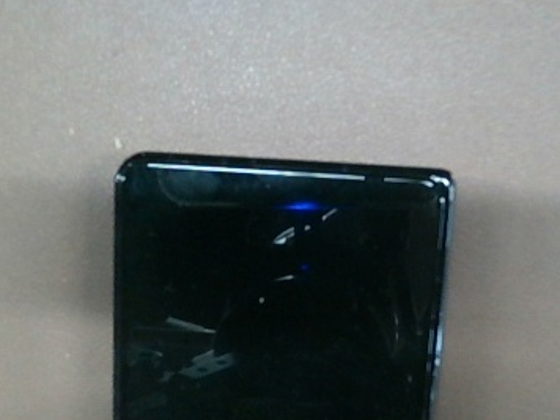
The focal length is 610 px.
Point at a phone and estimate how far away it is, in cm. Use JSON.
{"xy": [282, 283], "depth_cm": 12.6}
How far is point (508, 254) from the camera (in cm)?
13.8
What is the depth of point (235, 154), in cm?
13.5
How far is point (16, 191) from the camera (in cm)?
13.7
